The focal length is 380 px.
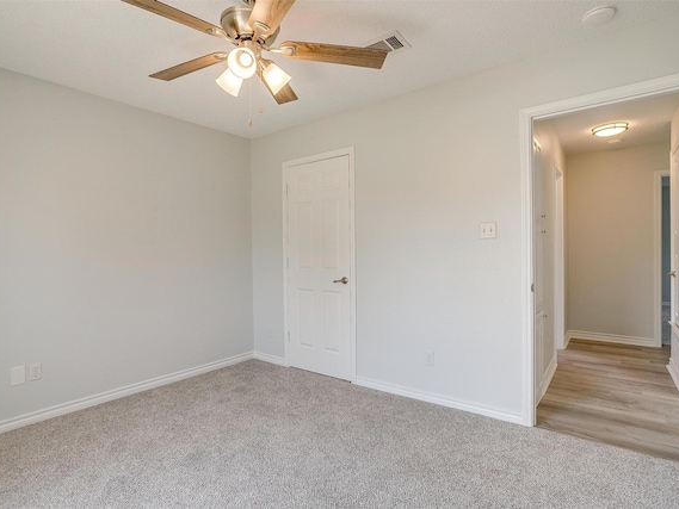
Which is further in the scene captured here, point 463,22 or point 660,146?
point 660,146

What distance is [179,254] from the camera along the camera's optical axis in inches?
141

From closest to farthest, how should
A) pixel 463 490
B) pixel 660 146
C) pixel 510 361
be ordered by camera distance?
pixel 463 490
pixel 510 361
pixel 660 146

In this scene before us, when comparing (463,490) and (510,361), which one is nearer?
(463,490)

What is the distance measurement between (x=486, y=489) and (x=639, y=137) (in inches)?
172

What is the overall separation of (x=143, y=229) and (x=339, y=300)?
1.87 meters

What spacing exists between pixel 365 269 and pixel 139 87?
2.31 m

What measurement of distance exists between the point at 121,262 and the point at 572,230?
546cm

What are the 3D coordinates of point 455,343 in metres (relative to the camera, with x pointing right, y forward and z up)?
(0.87, 2.92, -0.68)

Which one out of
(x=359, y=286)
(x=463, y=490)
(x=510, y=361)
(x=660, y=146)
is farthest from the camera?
(x=660, y=146)

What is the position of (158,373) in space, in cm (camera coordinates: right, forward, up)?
(-165, 342, -108)

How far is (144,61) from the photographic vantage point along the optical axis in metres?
2.49

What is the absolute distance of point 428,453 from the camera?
2263 mm

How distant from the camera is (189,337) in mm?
3669

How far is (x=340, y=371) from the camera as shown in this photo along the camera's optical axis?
359cm

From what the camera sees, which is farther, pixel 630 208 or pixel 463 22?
pixel 630 208

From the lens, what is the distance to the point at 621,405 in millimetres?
2985

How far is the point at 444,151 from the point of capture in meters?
2.94

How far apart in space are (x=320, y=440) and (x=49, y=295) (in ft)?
7.29

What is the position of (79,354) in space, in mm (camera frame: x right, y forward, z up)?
(-2024, 2921, -780)

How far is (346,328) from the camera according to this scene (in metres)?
3.55

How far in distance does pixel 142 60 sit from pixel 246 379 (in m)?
2.71

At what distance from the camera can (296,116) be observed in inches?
141
